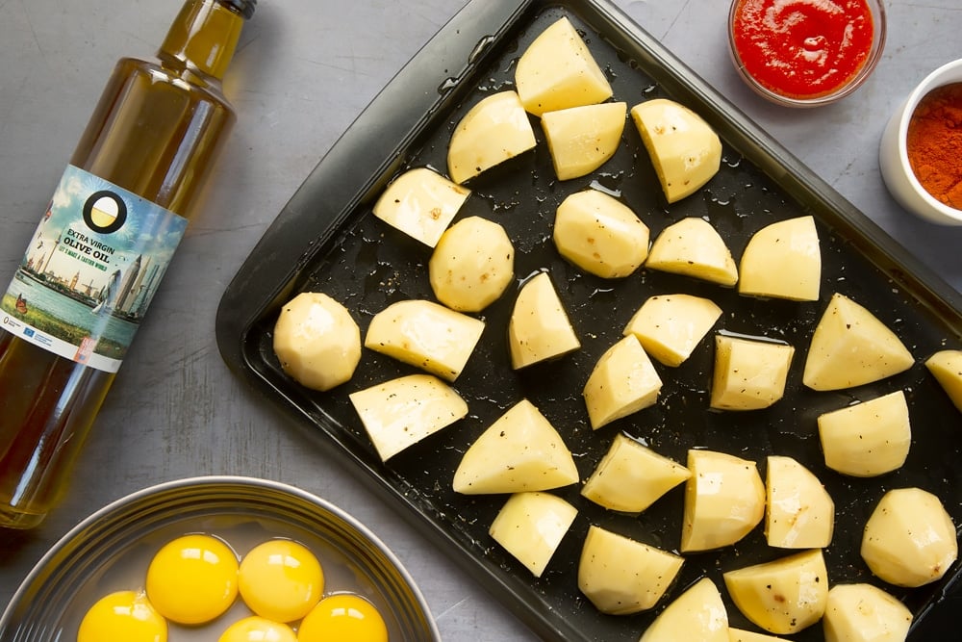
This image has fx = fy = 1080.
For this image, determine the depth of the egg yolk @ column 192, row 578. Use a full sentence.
From the lens, the egg yolk @ column 192, row 578 is about 40.4 centimetres away.
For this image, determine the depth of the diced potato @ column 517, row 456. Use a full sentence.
From the lens, the diced potato @ column 517, row 456 is about 41.2 centimetres away.
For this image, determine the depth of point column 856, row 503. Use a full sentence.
From the lens, point column 856, row 503 is about 43.3 centimetres away.
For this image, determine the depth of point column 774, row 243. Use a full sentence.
From the lens, point column 774, row 243 is about 42.2 centimetres away.
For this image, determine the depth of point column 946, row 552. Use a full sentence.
From the lens, point column 946, row 552 is about 42.0 centimetres away.
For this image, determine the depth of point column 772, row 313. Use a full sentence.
From the lens, point column 772, row 313 is about 43.2 centimetres away.
